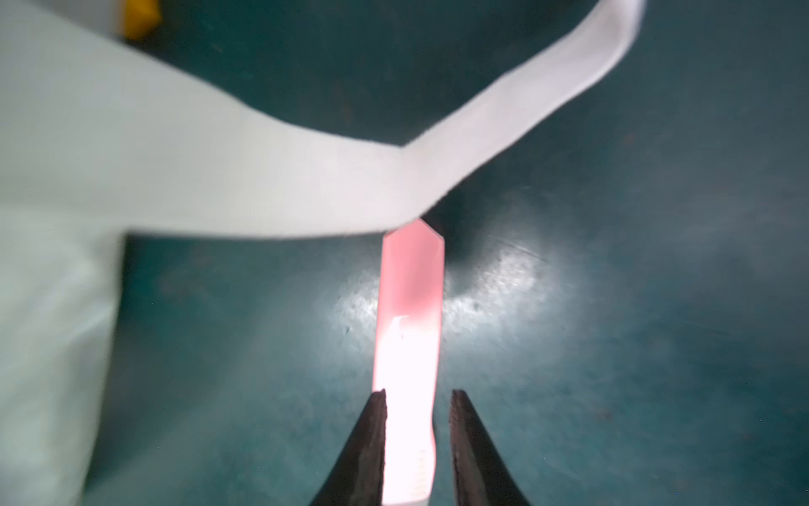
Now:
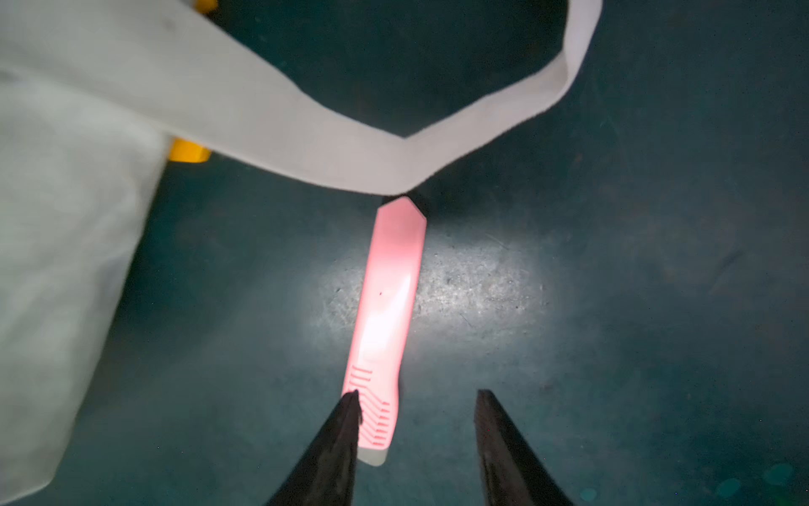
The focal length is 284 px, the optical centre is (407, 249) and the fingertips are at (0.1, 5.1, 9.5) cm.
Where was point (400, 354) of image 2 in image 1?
[431, 396]
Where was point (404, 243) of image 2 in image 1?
[419, 270]
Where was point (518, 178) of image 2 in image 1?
[553, 174]
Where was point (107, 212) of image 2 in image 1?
[52, 290]
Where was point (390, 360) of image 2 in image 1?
[418, 404]
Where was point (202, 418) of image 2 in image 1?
[221, 477]
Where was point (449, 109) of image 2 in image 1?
[457, 100]
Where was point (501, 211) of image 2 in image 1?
[535, 217]
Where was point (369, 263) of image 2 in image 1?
[380, 298]
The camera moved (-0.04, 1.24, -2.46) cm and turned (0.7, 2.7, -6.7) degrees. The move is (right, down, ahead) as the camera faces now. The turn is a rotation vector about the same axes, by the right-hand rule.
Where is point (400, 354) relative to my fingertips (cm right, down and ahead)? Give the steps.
In image 1: (431, 396)
Lens distortion: small
Without the rotation = (431, 396) rotated by (-0.7, -2.7, 6.7) degrees = (400, 401)
Shift in y = 401 − 354 = 47 px
Pixels from centre = 401 − 249 = 152 px
Depth = (focal length × move down − pixels from centre × move ahead) / shift = (284 × 1.24 − 152 × (-2.46)) / 47 = (352.16 − (-373.92)) / 47 = 726.08 / 47 = 15.4 cm
Right of the camera ≈ -0.4 cm
Down from the camera ≈ 5.3 cm
Offset = (right, down, depth) − fingertips = (-0.4, 5.3, 15.4) − (0.1, 5.1, 9.5) = (-0.5, 0.2, 5.9) cm
If I closed now, would that point be between the fingertips? no
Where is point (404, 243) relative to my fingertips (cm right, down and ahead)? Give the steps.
In image 1: (419, 270)
Lens distortion: small
Without the rotation = (419, 270) rotated by (-0.7, -2.7, 6.7) degrees = (403, 274)
Shift in y = 274 − 243 = 31 px
Pixels from centre = 274 − 249 = 25 px
Depth = (focal length × move down − pixels from centre × move ahead) / shift = (284 × 1.24 − 25 × (-2.46)) / 31 = (352.16 − (-61.5)) / 31 = 413.66 / 31 = 13.3 cm
Right of the camera = (x − centre x) × depth / focal length = (404 − 407) × 13.3 / 284 = -0.1 cm
Down from the camera = (y − centre y) × depth / focal length = (243 − 249) × 13.3 / 284 = -0.3 cm
Offset = (right, down, depth) − fingertips = (-0.1, -0.3, 13.3) − (0.1, 5.1, 9.5) = (-0.2, -5.4, 3.8) cm
If I closed now, would that point be between the fingertips? no
